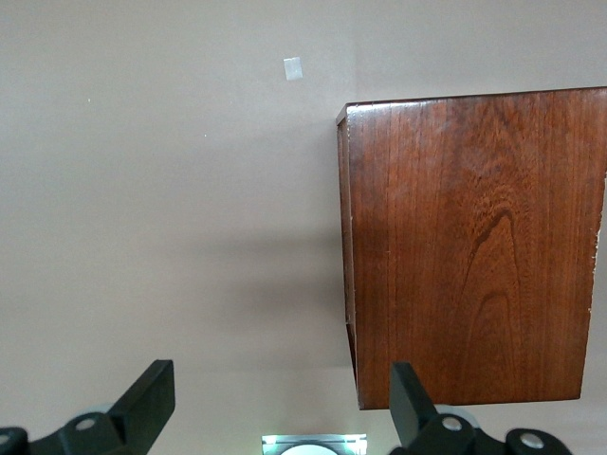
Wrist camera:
Range to point column 380, row 117?

35.6 cm

How far does the camera sit from point column 416, row 322?

40.3 cm

Does point column 545, row 362 appear closer to the camera than point column 407, row 406 in this picture?

no

Is point column 380, row 252 nearer to the camera than point column 27, row 241, or the other way round?

point column 380, row 252

what depth is point column 114, row 392 at

67.1 cm

distance from point column 380, row 252 to point column 416, row 322?

9.1 cm

